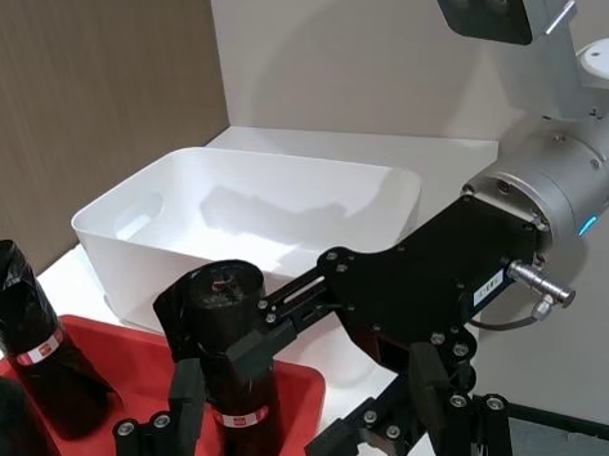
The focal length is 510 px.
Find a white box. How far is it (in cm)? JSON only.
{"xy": [198, 208], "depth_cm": 63.2}
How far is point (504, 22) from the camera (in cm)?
18.8
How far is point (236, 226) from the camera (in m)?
0.63
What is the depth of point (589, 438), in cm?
110.5
